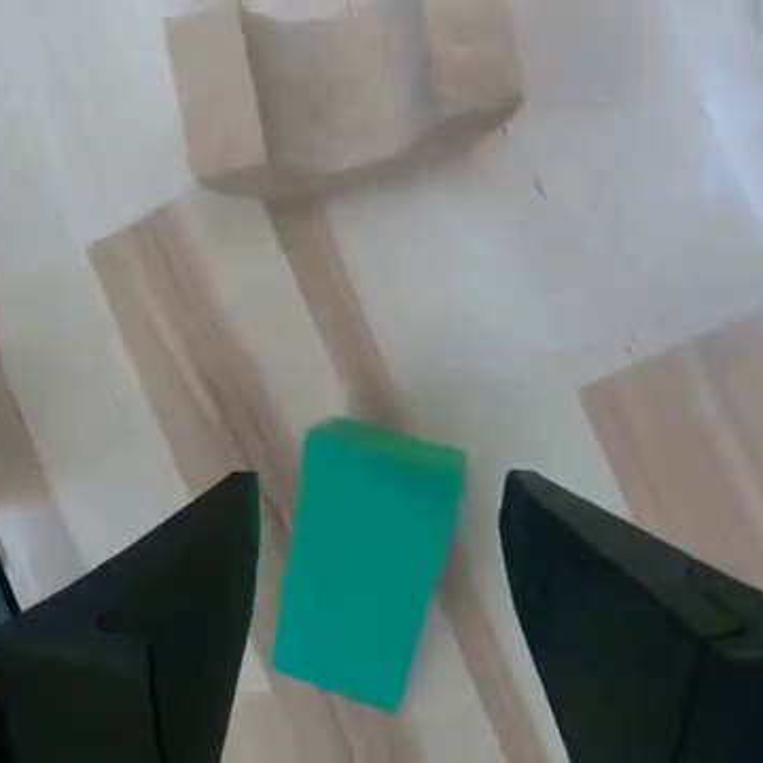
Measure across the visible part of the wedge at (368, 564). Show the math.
True size ≈ 2.8 cm
Endpoints: (291, 542), (437, 585)
Apparent size = sqrt((437 - 291)^2 + (585 - 542)^2) = 152 px
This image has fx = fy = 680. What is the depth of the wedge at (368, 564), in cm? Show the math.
Depth = focal length * true size / apparent size = 680 * 2.8 / 152 = 12.5 cm
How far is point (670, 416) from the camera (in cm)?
13.1
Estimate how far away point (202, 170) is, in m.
0.117
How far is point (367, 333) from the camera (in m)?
0.142
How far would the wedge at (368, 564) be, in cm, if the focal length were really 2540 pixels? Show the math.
Depth = focal length * true size / apparent size = 2540 * 2.8 / 152 = 46.8 cm
